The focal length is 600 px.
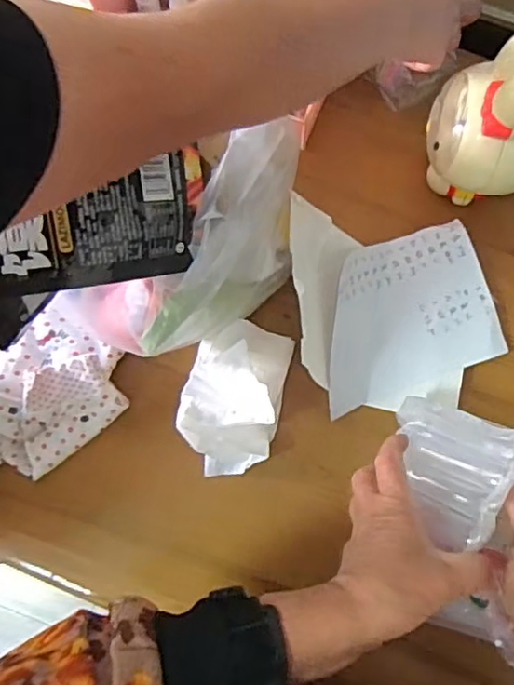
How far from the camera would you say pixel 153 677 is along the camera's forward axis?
13.10 inches

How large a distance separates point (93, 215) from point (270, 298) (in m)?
0.21

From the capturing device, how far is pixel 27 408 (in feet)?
1.86

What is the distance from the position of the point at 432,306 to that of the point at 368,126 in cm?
22.6

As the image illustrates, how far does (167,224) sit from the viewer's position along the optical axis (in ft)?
1.53

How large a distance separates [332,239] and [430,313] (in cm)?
12.5

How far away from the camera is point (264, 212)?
50.1 centimetres

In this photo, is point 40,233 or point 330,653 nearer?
point 330,653

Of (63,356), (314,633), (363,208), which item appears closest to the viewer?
(314,633)

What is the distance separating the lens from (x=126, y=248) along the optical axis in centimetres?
44.7

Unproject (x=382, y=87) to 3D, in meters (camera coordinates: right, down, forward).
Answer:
(0.140, -0.286, 0.638)

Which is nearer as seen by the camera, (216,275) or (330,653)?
(330,653)

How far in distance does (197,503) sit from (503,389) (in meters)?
0.32

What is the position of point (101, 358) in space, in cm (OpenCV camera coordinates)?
(-14.4, 1.3, 58.0)

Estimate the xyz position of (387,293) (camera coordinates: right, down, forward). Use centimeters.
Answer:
(13.5, -5.2, 60.8)

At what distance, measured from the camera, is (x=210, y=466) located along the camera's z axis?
58.7 cm

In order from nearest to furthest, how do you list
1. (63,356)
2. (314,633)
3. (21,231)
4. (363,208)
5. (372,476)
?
(314,633) < (21,231) < (372,476) < (63,356) < (363,208)

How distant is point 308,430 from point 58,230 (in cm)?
29.8

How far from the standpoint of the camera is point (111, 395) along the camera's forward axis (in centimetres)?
57.9

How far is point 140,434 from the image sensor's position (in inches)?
23.84

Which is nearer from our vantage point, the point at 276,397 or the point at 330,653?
the point at 330,653

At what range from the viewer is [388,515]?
0.42m

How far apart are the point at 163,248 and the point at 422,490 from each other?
0.897ft
